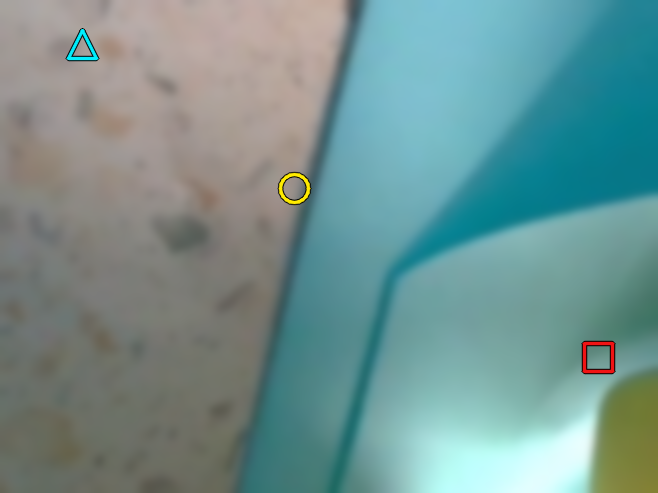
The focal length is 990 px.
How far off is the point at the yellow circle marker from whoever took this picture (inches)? 3.0
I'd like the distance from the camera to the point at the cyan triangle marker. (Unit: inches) 2.5
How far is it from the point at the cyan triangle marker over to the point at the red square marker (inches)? 2.5
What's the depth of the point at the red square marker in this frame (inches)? 4.0
